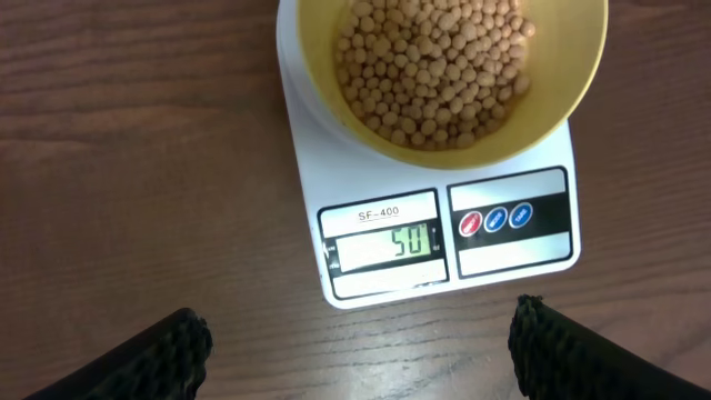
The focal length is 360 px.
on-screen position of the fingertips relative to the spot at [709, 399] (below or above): Above.
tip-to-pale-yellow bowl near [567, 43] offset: 0.09 m right, 0.07 m up and 0.09 m forward.
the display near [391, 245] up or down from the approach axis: Down.
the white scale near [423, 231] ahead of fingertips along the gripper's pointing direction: 0.10 m.
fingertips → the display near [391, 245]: 0.11 m.
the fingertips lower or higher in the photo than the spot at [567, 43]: Lower.
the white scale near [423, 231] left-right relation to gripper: Right.
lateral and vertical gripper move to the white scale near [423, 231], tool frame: 0.04 m right and 0.03 m down.
